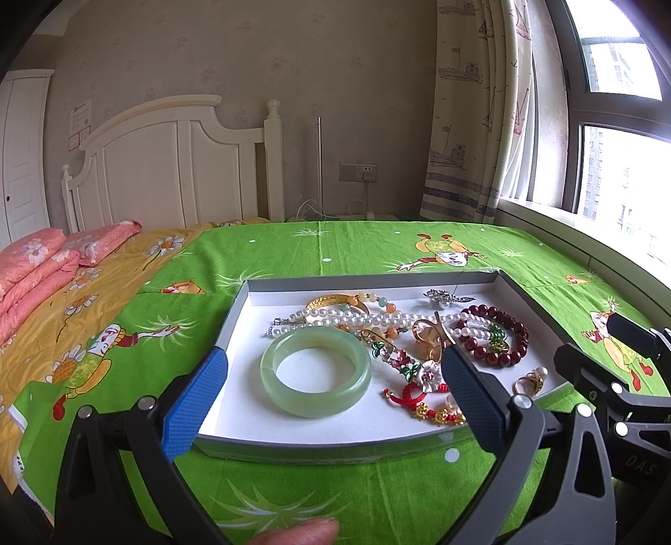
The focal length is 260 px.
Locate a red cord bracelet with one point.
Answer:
(415,398)

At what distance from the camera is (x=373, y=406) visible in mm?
156

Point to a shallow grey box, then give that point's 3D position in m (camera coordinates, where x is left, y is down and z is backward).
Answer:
(235, 306), at (0.087, 0.026, -0.214)

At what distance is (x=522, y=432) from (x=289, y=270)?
0.32m

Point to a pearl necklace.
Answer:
[378,321]

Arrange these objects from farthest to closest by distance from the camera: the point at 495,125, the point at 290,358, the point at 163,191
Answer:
the point at 163,191 > the point at 495,125 > the point at 290,358

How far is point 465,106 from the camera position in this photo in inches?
28.50

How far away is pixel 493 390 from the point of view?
0.07 m

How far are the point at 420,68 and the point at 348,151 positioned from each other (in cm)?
59.3

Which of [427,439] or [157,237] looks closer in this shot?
[427,439]

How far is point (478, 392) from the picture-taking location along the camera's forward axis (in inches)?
2.88

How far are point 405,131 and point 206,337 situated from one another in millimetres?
1213

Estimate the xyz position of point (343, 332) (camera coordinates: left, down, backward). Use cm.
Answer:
(-0.6, 4.3, -19.7)

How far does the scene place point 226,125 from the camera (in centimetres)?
99.0

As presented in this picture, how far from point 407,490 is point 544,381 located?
148 millimetres

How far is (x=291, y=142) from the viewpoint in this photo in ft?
3.47

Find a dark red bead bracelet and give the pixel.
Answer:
(495, 336)

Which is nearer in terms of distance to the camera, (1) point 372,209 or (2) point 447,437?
(2) point 447,437

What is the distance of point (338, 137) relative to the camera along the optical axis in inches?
41.95

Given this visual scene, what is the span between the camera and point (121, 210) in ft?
3.49

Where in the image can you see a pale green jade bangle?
(315, 371)

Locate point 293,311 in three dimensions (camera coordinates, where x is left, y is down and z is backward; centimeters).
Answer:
(4.1, 3.5, -25.3)
